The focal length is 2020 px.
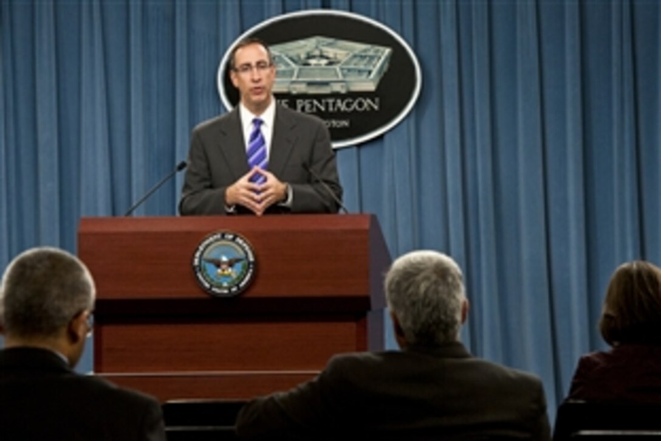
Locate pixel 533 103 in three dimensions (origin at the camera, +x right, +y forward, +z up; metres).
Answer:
(1.11, 11.07, 0.64)

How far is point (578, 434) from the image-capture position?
424 cm

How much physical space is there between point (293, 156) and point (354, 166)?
3585mm

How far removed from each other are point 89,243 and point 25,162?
5.53 m

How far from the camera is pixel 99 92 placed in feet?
37.5

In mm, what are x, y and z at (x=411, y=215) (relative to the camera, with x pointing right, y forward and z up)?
(448, 11139, 27)

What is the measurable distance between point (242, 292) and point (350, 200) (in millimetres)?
5218

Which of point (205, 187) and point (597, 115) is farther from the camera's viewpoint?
point (597, 115)

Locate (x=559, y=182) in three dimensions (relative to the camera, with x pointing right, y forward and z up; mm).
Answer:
(1267, 11139, 212)

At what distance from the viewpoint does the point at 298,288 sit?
603cm

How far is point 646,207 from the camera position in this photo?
11071 mm

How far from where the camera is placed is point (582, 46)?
11.2 meters

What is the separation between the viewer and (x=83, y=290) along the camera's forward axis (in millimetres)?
3868

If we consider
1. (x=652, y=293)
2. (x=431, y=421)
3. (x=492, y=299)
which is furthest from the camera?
(x=492, y=299)

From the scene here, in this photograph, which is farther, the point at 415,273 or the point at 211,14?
the point at 211,14

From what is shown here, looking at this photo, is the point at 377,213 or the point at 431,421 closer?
the point at 431,421

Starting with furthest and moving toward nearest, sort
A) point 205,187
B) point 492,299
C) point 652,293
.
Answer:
point 492,299
point 205,187
point 652,293

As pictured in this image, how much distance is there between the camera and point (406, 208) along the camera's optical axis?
11.1 meters

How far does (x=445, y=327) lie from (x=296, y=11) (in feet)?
23.9

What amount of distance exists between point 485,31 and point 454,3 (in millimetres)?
231

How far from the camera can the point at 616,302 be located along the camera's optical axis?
554 centimetres

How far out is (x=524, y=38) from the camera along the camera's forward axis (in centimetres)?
1115

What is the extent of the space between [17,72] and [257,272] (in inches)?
230
